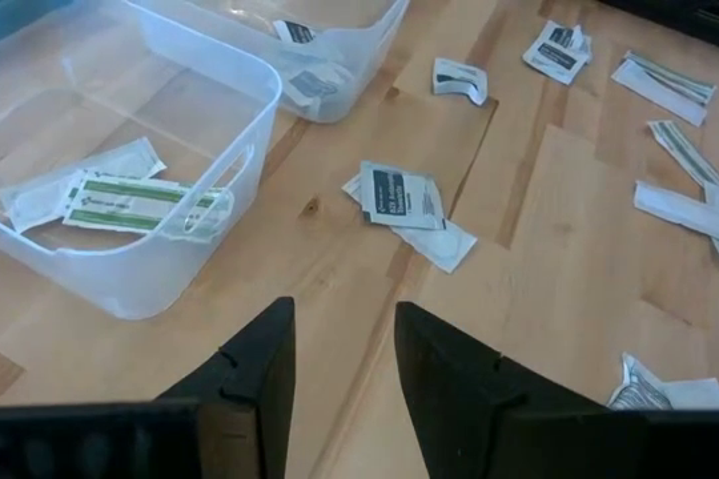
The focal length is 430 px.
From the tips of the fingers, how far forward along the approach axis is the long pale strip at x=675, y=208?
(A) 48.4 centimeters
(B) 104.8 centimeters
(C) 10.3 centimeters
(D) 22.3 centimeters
D
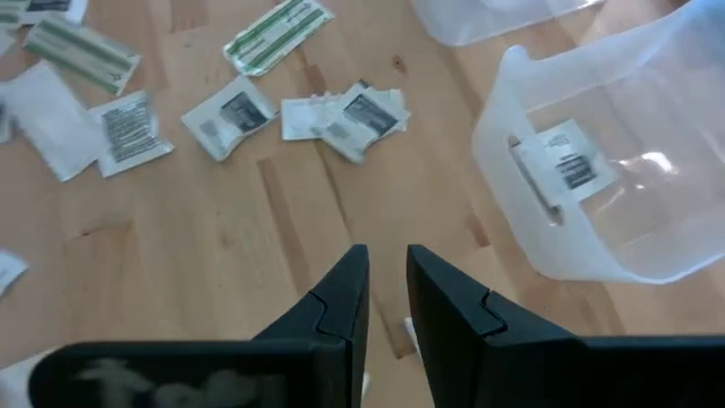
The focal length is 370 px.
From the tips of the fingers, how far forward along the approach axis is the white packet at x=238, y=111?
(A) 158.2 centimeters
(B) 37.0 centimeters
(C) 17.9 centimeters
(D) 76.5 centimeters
C
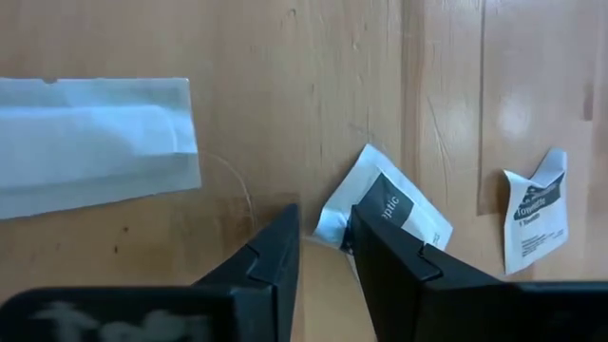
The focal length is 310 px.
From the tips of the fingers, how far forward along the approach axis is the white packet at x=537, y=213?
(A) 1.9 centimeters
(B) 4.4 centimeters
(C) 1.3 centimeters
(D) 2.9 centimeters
B
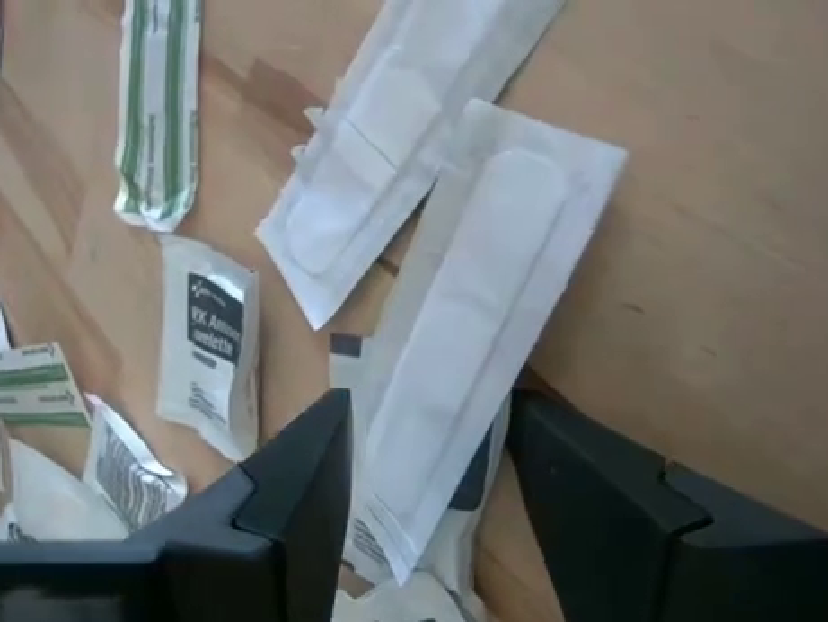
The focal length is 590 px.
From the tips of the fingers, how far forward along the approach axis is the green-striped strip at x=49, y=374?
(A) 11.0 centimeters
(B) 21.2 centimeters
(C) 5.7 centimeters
A
